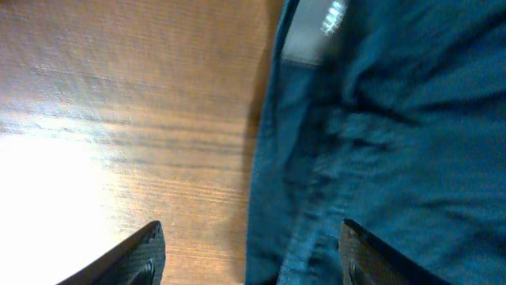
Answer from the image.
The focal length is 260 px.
[INFO] the fabric located at (382,153) lateral displacement: 7 cm to the right
[INFO] the fabric located at (382,153) distance along gripper axis: 5 cm
